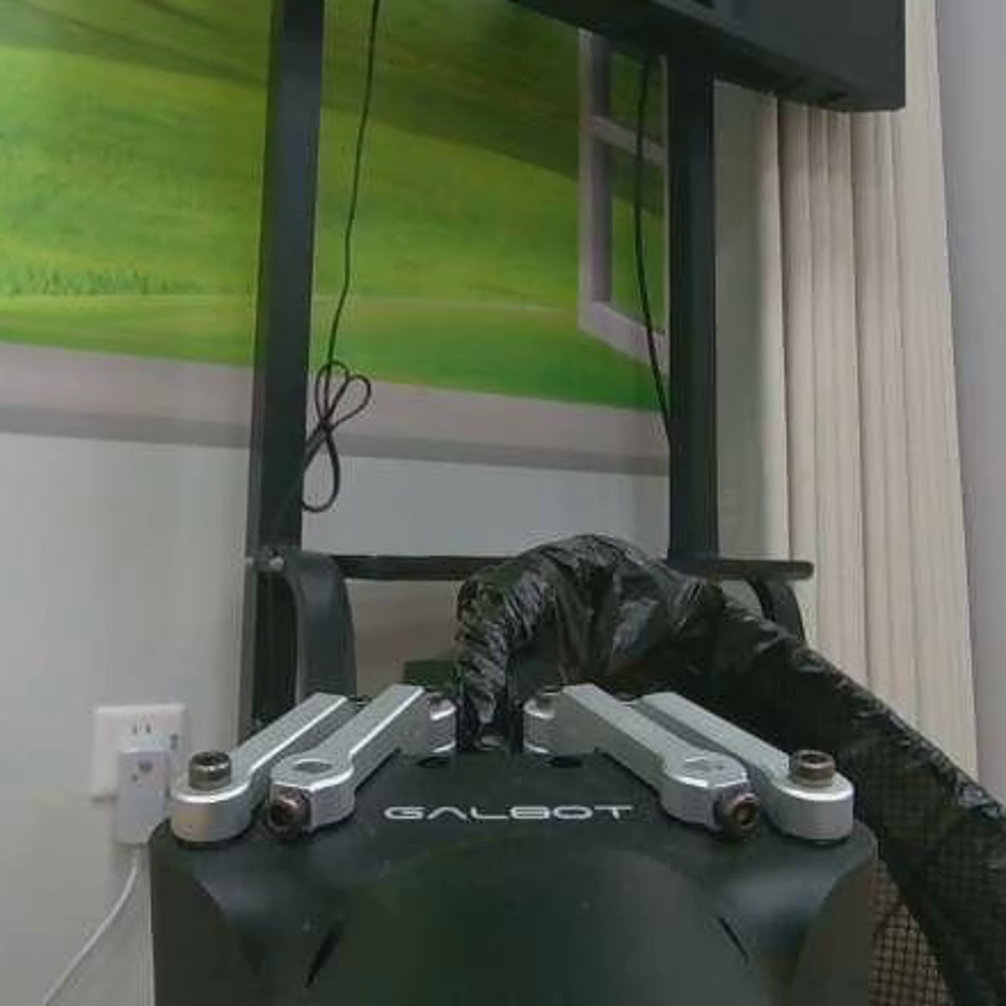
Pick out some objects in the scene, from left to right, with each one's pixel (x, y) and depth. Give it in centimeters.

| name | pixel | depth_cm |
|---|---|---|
| white power adapter | [142, 771] | 83.6 |
| white wall outlet | [147, 725] | 85.9 |

